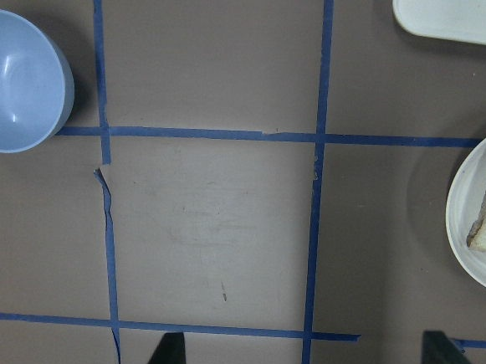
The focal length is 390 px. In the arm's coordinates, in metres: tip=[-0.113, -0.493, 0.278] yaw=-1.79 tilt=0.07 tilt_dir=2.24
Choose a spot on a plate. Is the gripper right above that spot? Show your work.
Plate: at (463, 226)
Going straight down, the gripper lands at: (293, 210)
Gap right in the picture ≈ 0.187 m
Gap up in the picture ≈ -0.019 m
Picture right, in the arm's axes = (cos(yaw), sin(yaw)) = (cos(-1.79), sin(-1.79)) = (-0.217, -0.976)
Picture up, in the arm's axes = (-sin(yaw), cos(yaw)) = (0.976, -0.217)
Move = gap right × picture right + gap up × picture up = 0.187 × (-0.217, -0.976) + (-0.019) × (0.976, -0.217) = (-0.059, -0.178) m
Target = tip + move = (-0.113, -0.493) + (-0.059, -0.178) = (-0.172, -0.671) m
Length of the move = √((-0.059)² + (-0.178)²) = 0.188 m
Lined up (within 0.02 m)? 0.188 ≥ 0.02, so no
